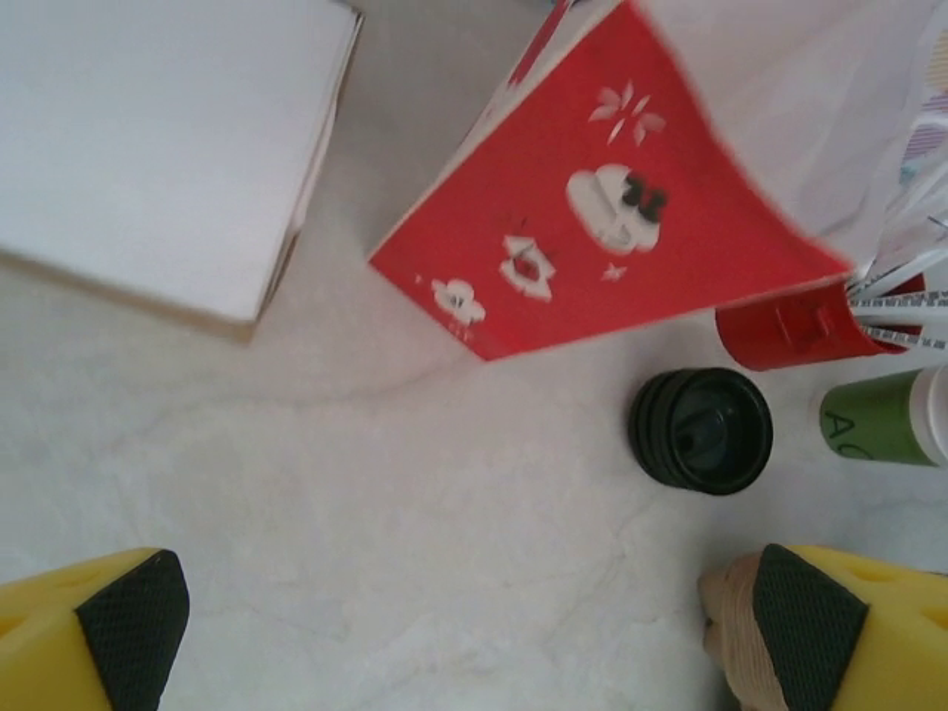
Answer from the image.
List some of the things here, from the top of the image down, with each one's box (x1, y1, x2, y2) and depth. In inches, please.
- red paper bag: [370, 1, 852, 360]; 8.5 in
- red cup: [715, 276, 924, 372]; 16.4 in
- black round container: [628, 369, 773, 496]; 16.7 in

